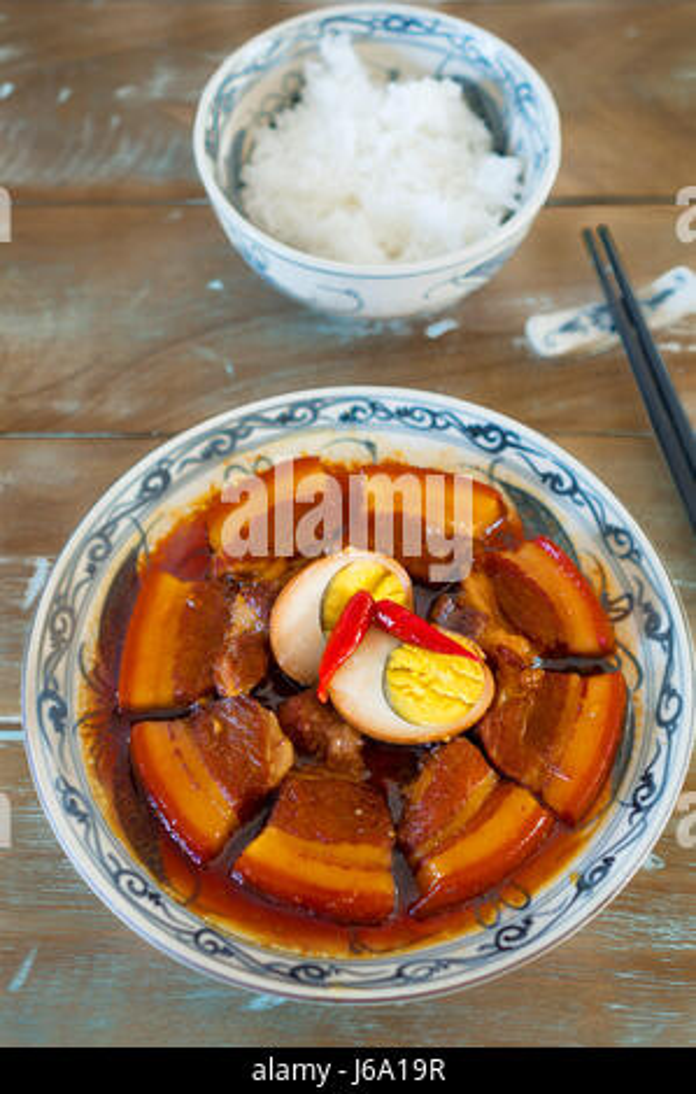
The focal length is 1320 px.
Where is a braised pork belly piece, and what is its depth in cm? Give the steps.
Position in the image: (466, 827)
Edges: (441, 908), (485, 759)
Apparent size = sqrt((485 - 441)^2 + (908 - 759)^2) = 155 px
Actual size ≈ 4.5 cm
Depth = focal length * actual size / apparent size = 1320 * 4.5 / 155 = 38.3 cm
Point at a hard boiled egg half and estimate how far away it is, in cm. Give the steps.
Position in the image: (410, 690)
Edges: (329, 687), (492, 692)
Apparent size = sqrt((492 - 329)^2 + (692 - 687)^2) = 163 px
Actual size ≈ 4.8 cm
Depth = focal length * actual size / apparent size = 1320 * 4.8 / 163 = 38.9 cm
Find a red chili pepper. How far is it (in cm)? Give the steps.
Position in the image: (345, 638)
Edges: (317, 697), (366, 590)
Apparent size = sqrt((366 - 317)^2 + (697 - 590)^2) = 118 px
Actual size ≈ 3.5 cm
Depth = focal length * actual size / apparent size = 1320 * 3.5 / 118 = 39.2 cm
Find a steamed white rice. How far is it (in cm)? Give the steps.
Position in the image: (375, 166)
Edges: (252, 154), (517, 180)
Apparent size = sqrt((517 - 252)^2 + (180 - 154)^2) = 266 px
Actual size ≈ 9.9 cm
Depth = focal length * actual size / apparent size = 1320 * 9.9 / 266 = 49.1 cm
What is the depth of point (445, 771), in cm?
38.6
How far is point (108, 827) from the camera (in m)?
0.38
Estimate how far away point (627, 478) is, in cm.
47.0
